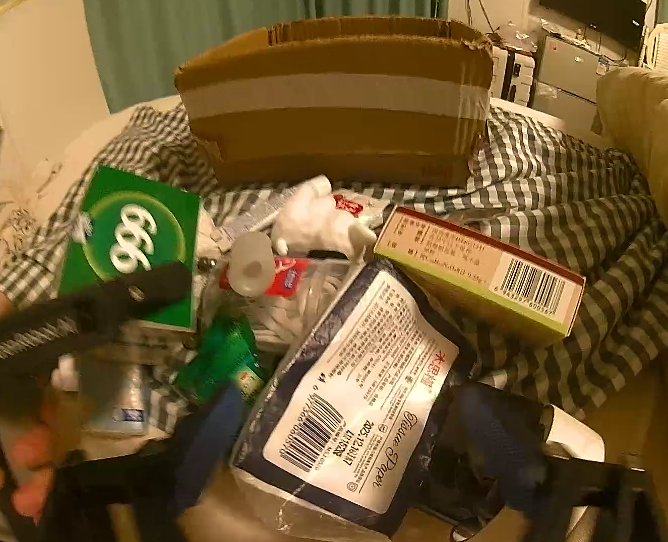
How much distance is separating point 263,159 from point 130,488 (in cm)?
27.7

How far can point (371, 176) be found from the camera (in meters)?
0.28

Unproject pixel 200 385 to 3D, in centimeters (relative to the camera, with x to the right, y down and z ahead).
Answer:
(-7.1, 5.9, 14.6)

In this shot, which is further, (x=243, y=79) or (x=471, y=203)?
(x=471, y=203)

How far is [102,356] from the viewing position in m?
0.16

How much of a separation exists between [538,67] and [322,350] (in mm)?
1773

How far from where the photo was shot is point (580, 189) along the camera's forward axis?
10.22 inches

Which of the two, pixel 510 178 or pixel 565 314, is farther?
pixel 510 178

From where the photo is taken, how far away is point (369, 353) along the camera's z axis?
12.2 cm

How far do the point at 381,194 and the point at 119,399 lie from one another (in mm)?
262

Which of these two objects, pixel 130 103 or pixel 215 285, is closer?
pixel 215 285

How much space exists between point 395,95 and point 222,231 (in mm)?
176

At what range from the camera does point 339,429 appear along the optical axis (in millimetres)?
101

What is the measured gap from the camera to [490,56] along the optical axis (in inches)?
6.62

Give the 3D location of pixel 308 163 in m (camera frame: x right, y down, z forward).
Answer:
(-0.024, -0.099, 0.274)

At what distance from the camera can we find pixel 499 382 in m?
0.15

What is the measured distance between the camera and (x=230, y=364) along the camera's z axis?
0.477 ft

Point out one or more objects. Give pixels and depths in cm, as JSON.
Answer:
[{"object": "barcode", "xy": [531, 286], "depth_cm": 11.7}, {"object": "checked cloth", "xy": [582, 203], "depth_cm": 22.1}, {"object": "dark blue tissue pack", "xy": [355, 404], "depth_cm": 10.8}, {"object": "small green bottle", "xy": [224, 359], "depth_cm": 14.7}, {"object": "white bottle", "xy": [315, 223], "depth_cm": 19.6}, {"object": "brown cardboard box", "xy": [335, 102], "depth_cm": 22.2}]
